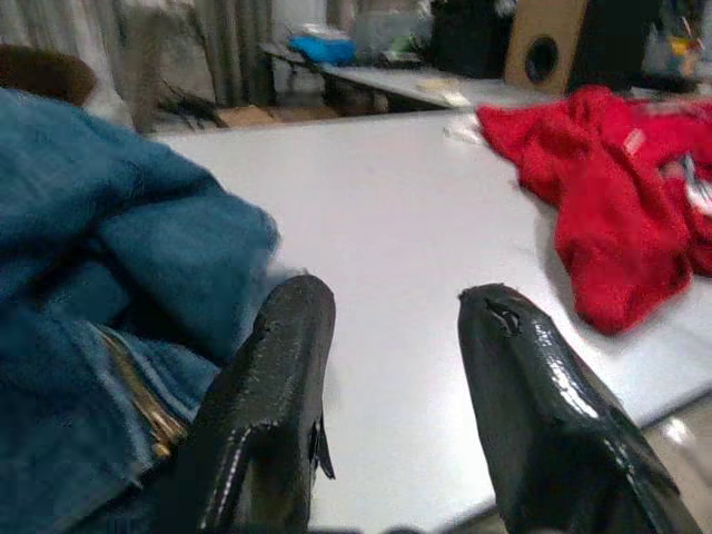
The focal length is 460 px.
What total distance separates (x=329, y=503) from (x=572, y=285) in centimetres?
23.4

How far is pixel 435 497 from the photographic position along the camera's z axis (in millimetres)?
197

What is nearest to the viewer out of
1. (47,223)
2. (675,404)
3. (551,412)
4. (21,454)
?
(551,412)

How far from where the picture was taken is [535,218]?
46.3cm

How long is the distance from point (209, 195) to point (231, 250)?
0.087 m

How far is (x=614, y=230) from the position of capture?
35.5 centimetres

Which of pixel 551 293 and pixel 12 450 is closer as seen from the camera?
pixel 12 450

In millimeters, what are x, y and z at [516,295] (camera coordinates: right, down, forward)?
(27, 5, 82)

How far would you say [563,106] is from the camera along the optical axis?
0.686 m

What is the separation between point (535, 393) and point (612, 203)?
37.6cm

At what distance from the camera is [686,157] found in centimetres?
48.7

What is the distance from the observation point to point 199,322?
0.700 feet

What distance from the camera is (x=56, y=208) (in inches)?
8.21

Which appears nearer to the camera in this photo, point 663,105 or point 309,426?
point 309,426

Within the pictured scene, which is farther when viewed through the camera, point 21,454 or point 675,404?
point 675,404

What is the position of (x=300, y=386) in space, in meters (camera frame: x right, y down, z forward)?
(-0.009, 0.016, 0.064)

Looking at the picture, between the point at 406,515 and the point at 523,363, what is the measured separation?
150mm

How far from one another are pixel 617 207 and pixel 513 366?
1.200 feet

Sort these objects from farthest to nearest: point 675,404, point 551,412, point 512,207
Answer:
point 512,207, point 675,404, point 551,412

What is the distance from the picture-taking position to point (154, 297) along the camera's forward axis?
8.49 inches

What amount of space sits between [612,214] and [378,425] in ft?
0.895

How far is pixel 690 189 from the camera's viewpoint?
1.509ft

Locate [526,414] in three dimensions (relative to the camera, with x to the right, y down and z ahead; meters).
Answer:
(0.023, 0.021, 0.065)
